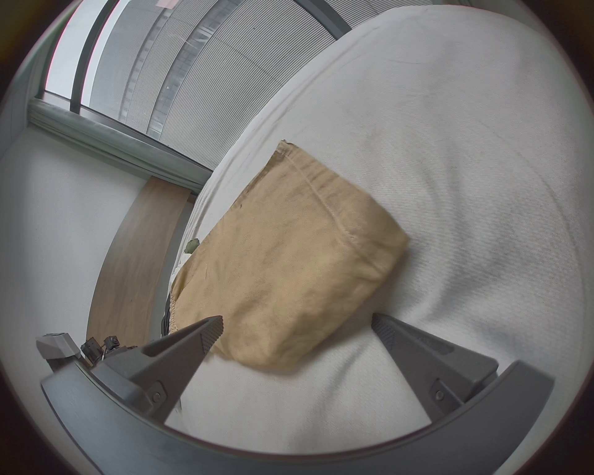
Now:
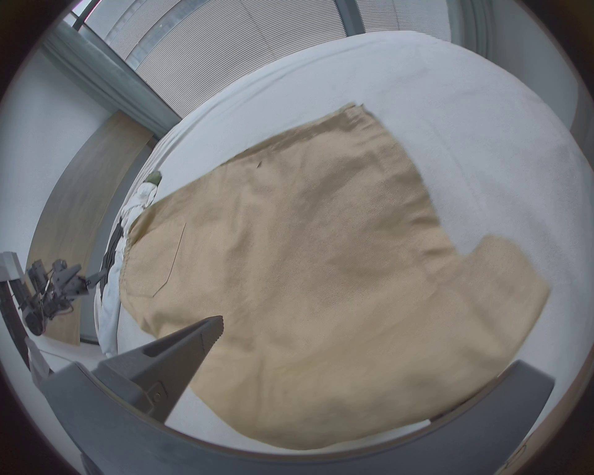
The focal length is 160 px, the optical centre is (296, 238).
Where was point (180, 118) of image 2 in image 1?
[211, 172]
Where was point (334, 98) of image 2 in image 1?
[354, 129]
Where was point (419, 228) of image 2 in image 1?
moved
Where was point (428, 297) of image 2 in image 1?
moved
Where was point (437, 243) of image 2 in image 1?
moved
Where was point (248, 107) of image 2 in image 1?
[258, 161]
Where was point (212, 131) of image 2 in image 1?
[231, 195]
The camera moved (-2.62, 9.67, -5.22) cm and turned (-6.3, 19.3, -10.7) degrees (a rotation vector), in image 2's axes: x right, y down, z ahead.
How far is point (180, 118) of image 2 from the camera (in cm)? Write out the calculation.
In image 1: (211, 172)
Lens distortion: too large to triangulate
Depth by eye ~ 86.8 cm
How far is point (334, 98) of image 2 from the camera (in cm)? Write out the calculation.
In image 1: (354, 129)
Lens distortion: too large to triangulate
Depth by eye ~ 18.8 cm
